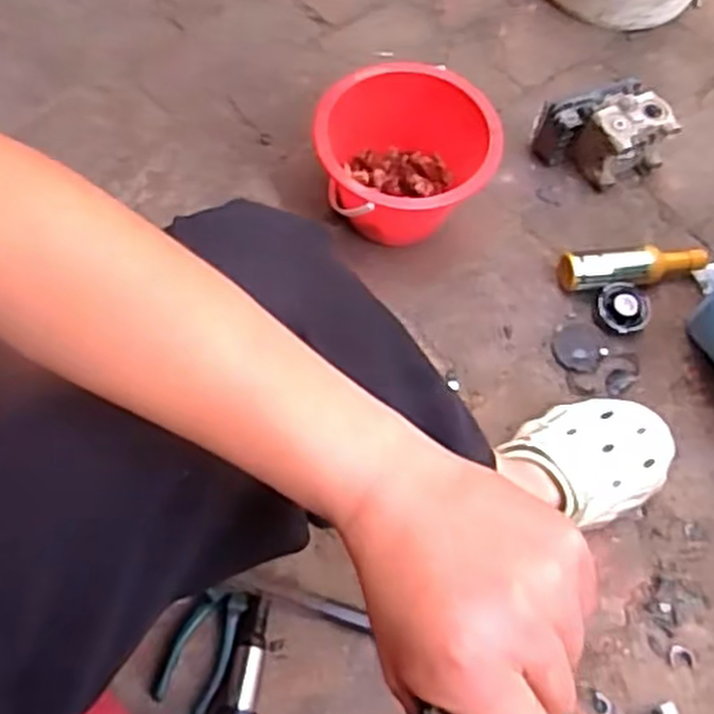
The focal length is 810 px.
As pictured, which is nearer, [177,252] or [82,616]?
[177,252]

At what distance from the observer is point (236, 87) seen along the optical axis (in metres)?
0.965

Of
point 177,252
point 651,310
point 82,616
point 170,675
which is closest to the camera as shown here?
point 177,252

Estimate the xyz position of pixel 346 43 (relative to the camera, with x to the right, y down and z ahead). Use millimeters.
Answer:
(-13, -400, 1002)

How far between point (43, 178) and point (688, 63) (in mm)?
914

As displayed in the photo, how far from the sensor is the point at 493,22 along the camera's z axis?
1021 mm

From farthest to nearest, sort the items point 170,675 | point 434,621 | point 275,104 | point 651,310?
point 275,104, point 651,310, point 170,675, point 434,621

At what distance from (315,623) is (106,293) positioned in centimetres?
52.1

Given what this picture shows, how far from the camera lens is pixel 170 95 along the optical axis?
3.175 ft

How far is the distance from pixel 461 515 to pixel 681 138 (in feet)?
2.525

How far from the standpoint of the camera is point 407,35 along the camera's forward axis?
3.329 ft

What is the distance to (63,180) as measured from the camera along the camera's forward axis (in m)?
0.308

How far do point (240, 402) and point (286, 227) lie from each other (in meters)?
0.113

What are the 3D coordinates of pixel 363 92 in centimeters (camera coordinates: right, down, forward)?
(0.6, -27.8, 82.9)

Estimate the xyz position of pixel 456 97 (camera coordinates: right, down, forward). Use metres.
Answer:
(0.103, -0.271, 0.830)

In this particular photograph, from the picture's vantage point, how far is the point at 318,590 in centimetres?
75.5

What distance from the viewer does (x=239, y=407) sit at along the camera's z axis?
32.4cm

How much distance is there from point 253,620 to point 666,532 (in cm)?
39.0

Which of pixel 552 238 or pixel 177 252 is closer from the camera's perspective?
pixel 177 252

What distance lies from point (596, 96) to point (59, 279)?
73.3 cm

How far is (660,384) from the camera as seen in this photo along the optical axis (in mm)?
854

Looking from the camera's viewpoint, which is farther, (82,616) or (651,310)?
(651,310)

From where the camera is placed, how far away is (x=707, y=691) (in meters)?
0.749
